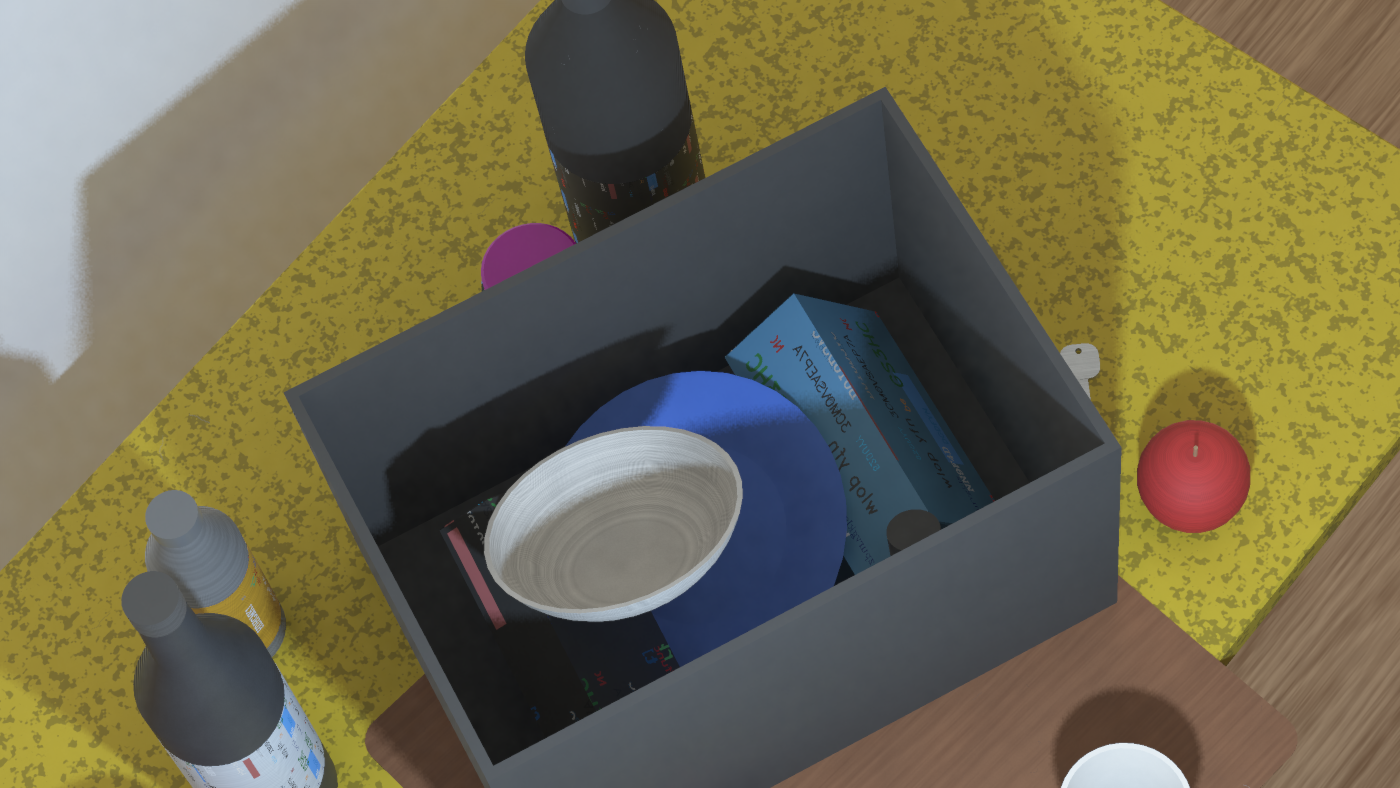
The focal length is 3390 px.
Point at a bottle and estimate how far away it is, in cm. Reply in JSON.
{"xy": [218, 696], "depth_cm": 180.9}
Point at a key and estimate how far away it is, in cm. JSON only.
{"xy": [1082, 363], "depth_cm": 207.4}
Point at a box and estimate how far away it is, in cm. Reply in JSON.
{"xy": [863, 417], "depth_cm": 195.5}
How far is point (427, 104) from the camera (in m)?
2.415
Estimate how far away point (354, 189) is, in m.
2.401
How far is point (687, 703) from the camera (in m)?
1.809
